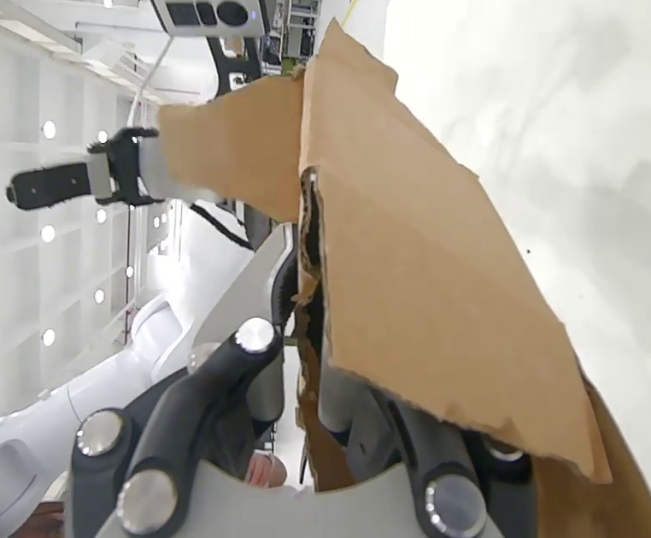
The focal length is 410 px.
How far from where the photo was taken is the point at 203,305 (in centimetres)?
47.7

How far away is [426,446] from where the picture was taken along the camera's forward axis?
0.069m

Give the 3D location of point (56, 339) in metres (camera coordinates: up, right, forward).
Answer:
(-0.969, -3.642, 5.526)

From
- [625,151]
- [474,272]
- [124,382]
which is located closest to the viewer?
[474,272]

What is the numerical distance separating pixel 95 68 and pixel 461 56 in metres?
6.249

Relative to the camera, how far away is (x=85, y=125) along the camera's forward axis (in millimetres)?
5627

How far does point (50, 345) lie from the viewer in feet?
17.786

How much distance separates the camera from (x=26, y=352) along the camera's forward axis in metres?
5.045

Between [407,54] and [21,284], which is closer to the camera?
[407,54]

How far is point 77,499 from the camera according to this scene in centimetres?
6.6

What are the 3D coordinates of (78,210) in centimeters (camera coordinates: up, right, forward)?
(82.7, -357.5, 573.3)

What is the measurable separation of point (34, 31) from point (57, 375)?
4.332 meters

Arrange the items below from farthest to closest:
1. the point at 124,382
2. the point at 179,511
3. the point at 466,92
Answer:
the point at 124,382 > the point at 466,92 > the point at 179,511

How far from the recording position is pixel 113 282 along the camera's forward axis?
6637mm

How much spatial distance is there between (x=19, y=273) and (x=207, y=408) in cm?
595.7

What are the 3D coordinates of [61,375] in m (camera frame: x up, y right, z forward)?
(-1.463, -3.633, 5.639)

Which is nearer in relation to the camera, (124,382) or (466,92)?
(466,92)

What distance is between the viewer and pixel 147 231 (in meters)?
6.870

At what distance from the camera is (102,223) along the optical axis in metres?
6.276

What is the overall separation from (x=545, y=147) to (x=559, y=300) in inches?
4.21

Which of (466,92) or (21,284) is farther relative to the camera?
(21,284)

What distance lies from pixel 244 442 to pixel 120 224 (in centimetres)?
750.2
